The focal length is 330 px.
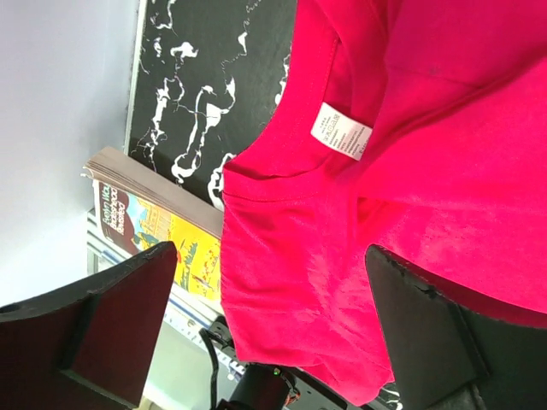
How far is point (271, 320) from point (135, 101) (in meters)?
0.239

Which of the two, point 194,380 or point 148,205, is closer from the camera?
point 148,205

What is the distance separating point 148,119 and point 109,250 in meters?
0.248

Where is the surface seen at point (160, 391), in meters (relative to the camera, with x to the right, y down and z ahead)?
(-0.250, 0.400, 0.719)

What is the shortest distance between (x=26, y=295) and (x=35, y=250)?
90 mm

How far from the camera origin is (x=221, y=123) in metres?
0.258

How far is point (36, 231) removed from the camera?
36.0 centimetres

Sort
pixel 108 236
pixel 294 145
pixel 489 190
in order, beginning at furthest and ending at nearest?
pixel 108 236, pixel 294 145, pixel 489 190

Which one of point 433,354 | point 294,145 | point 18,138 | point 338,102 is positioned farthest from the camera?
point 18,138

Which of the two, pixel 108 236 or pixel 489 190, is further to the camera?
pixel 108 236

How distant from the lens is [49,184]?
12.97 inches

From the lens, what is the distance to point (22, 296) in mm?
422

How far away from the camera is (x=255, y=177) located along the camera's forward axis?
261mm

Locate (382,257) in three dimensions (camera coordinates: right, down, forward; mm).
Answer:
(42, 19, 130)

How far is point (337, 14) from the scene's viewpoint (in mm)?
172

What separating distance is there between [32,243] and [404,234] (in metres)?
0.386

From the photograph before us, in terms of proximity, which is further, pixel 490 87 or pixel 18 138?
pixel 18 138

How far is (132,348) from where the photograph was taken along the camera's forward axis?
0.108 metres

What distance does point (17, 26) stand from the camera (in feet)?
0.683

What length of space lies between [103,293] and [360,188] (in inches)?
6.34

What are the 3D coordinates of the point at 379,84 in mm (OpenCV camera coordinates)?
(59, -70, 189)

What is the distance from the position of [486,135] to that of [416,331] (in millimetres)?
117

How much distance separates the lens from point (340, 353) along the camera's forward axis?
0.334 meters
